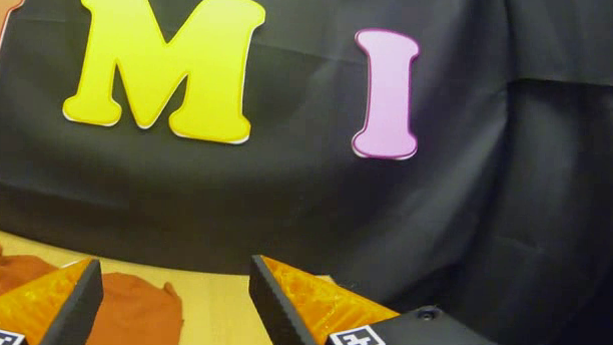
depth from camera for the point at 345,239
Give it in cm. -> 75 cm.
I want the one farther from the camera, the point at 383,296 or the point at 4,270. -> The point at 383,296.
Which object, the point at 212,15 or the point at 311,255, has more distance to the camera? -> The point at 311,255.
For this image, determine the depth of the point at 364,25. Give it in cm. -> 62 cm.
